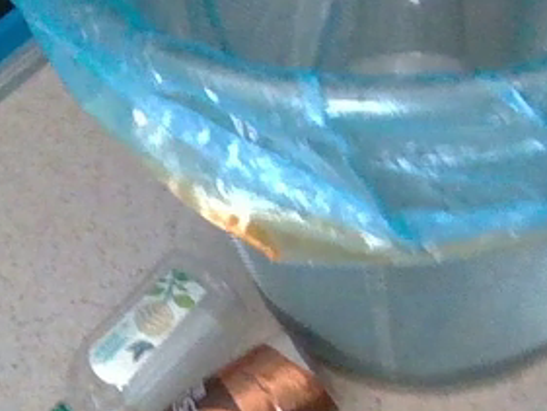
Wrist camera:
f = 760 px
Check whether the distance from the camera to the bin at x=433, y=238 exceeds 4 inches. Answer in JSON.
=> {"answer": true}
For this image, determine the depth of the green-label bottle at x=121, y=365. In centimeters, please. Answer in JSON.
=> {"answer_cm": 41.7}
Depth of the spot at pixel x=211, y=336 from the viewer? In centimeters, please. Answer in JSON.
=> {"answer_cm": 43.3}
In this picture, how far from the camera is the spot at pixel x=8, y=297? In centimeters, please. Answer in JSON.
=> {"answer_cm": 52.4}
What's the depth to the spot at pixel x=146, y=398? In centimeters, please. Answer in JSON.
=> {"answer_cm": 41.6}
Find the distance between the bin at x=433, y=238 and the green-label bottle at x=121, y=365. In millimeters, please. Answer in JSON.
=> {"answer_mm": 229}
